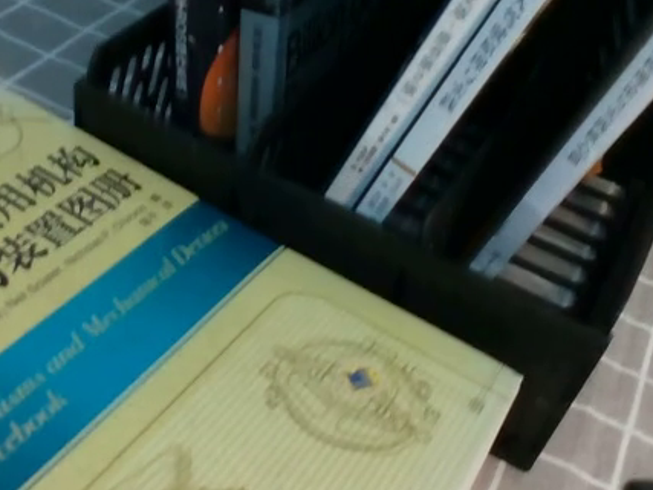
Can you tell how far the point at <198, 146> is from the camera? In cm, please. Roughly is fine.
about 39 cm
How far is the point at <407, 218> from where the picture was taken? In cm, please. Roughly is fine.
about 42 cm
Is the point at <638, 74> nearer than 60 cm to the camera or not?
yep
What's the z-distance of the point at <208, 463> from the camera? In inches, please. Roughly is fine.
about 12 in
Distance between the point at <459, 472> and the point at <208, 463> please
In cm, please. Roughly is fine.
about 9 cm
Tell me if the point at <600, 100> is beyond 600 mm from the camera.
nope
